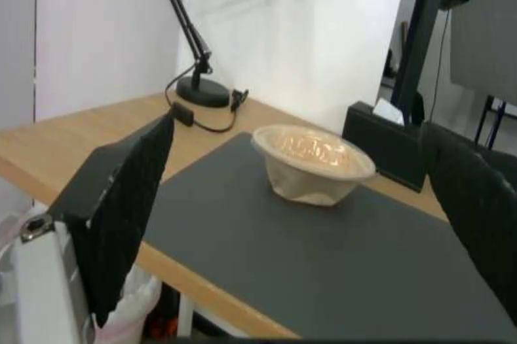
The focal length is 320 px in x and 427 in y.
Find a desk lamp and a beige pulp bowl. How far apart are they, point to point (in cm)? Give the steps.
Desk lamp: at (215, 97), depth ≈ 84.5 cm
Beige pulp bowl: at (316, 167), depth ≈ 48.0 cm
Offset across the image ≈ 23.7 cm
Depth offset = 84.5 - 48.0 = 36.5 cm
Total distance = sqrt(offset across the image^2 + depth offset^2) = sqrt(23.7^2 + 36.5^2) = 43.5 cm
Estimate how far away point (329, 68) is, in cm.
93.7
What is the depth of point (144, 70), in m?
1.12
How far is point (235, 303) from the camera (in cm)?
35.0
